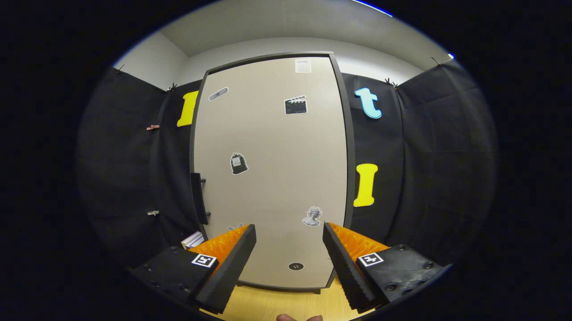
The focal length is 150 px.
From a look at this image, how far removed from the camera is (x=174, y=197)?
2.431 feet

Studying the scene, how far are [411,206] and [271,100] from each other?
1246 mm

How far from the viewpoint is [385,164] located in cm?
94.4

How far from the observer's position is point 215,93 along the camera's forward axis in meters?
0.328

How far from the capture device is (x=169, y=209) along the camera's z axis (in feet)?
2.302

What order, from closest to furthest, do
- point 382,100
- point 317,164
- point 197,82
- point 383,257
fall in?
point 383,257
point 317,164
point 197,82
point 382,100

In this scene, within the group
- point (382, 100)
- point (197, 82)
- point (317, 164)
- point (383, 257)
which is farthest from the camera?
point (382, 100)

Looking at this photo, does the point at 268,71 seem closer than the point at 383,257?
No

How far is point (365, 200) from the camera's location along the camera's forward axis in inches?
37.50

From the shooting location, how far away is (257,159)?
32.2cm

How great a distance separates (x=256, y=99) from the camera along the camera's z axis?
0.316 m

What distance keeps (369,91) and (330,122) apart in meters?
1.026

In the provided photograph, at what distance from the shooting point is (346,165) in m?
0.298

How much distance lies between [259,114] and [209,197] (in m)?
0.277

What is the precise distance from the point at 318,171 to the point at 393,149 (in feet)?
3.286

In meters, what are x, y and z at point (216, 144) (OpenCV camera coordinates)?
(-0.185, -0.064, 0.332)

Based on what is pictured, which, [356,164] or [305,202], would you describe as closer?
[305,202]

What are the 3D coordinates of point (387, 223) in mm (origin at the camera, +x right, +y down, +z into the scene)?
(840, 560, 961)

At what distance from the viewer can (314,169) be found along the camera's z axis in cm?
30.9

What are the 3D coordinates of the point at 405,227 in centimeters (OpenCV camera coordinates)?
(95.4, 57.4, 81.3)

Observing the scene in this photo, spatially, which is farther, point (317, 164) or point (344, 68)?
point (344, 68)

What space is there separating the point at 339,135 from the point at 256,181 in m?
0.218

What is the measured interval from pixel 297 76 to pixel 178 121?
0.919 m
